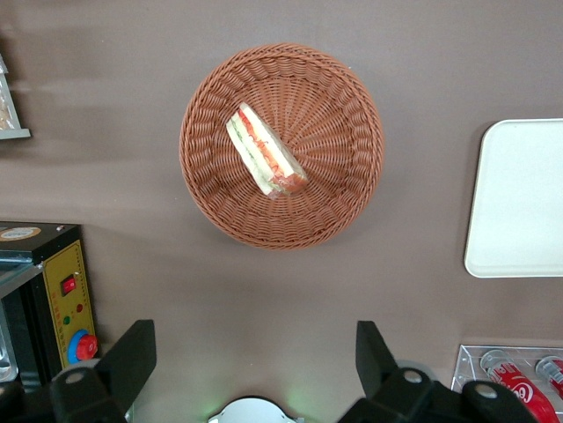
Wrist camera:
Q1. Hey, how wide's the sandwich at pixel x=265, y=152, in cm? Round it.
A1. Width-wise, the sandwich at pixel x=265, y=152 comes in at 6 cm.

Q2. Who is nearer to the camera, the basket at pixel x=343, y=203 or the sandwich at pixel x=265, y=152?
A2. Comparing how far the basket at pixel x=343, y=203 and the sandwich at pixel x=265, y=152 are from the camera, the nearer is the sandwich.

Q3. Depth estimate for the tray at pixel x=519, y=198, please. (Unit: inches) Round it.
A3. The range from the camera to the tray at pixel x=519, y=198 is 22 in.

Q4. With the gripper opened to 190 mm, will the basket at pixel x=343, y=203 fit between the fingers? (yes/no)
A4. No.

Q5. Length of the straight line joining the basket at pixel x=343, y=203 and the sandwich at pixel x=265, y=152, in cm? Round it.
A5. The vector from the basket at pixel x=343, y=203 to the sandwich at pixel x=265, y=152 has a length of 16 cm.

